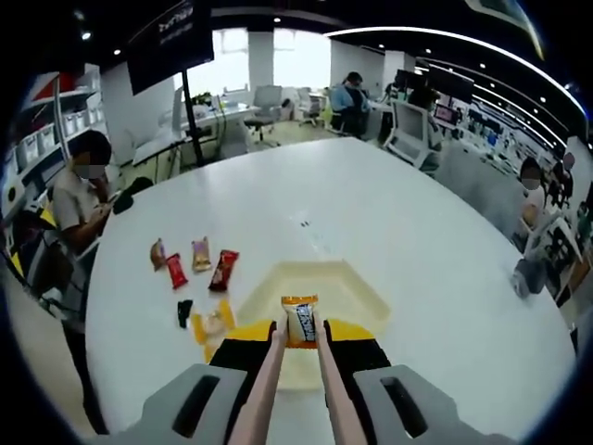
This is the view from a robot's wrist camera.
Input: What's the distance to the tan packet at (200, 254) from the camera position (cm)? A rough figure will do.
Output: 34 centimetres.
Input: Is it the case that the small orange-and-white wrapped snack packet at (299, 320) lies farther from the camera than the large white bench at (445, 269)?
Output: No
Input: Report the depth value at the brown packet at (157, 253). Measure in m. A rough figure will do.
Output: Roughly 0.33 metres.
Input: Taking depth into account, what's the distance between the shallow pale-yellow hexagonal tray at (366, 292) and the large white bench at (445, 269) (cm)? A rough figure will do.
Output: The distance is about 22 centimetres.
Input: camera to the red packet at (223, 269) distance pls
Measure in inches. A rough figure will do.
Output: Estimated at 13 inches.
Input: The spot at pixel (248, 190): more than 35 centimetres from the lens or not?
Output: Yes
